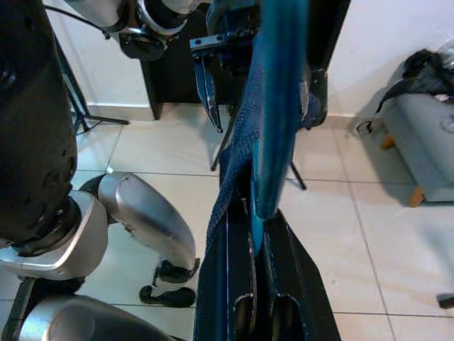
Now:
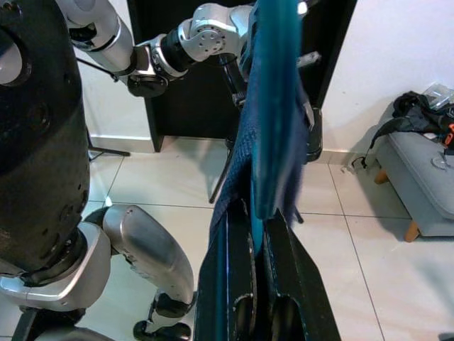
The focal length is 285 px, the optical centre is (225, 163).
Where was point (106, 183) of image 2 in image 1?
[106, 153]
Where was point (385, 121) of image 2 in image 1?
[395, 82]
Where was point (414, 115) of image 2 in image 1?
[426, 75]
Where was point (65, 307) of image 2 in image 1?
[62, 276]
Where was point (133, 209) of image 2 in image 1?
[129, 177]
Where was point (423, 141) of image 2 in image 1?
[434, 104]
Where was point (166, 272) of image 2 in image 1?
[166, 240]
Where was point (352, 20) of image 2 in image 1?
out of view
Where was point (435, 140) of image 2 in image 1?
[447, 102]
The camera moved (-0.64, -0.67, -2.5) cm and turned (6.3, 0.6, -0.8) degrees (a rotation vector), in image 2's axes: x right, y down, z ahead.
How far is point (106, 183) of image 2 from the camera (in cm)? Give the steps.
Same point in image 1: (106, 153)
Lens distortion: small
Without the rotation = (106, 153) rotated by (-6.3, -0.6, 0.8) degrees = (102, 183)
Disparity in x = 102 - 106 = -4 px, too small to triangulate
Depth by eye ~ 121.3 cm
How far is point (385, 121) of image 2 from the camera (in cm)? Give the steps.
Same point in image 1: (395, 82)
Lens distortion: small
Without the rotation = (395, 82) rotated by (-6.3, -0.6, 0.8) degrees = (388, 118)
Disparity in x = 388 - 385 = 3 px, too small to triangulate
Depth by eye ~ 118.1 cm
